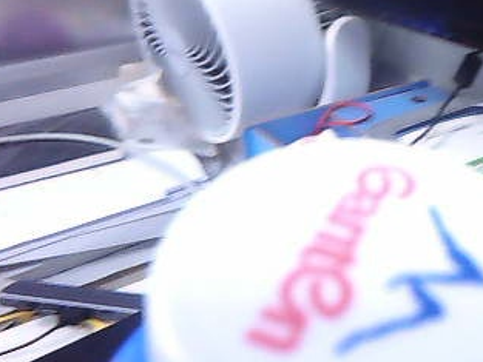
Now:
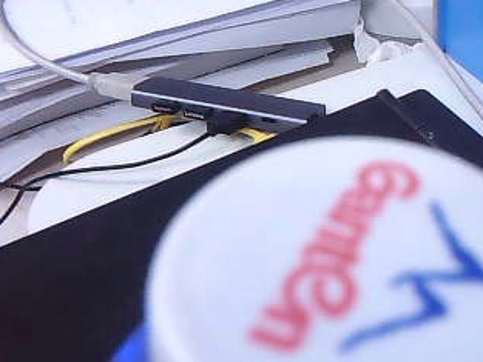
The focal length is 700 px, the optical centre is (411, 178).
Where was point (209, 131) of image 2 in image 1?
[59, 323]
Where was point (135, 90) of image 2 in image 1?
[2, 292]
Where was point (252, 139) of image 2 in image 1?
[94, 327]
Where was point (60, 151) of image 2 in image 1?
out of view
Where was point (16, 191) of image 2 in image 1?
out of view
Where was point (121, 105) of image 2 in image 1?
out of view
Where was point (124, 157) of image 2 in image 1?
out of view
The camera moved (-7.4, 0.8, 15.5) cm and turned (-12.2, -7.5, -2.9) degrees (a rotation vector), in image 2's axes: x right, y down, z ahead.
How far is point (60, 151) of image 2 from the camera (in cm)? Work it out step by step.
In image 1: out of view, so can't triangulate
Depth: about 45.0 cm
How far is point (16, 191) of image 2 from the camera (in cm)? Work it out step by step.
In image 1: out of view, so can't triangulate
Depth: about 43.0 cm
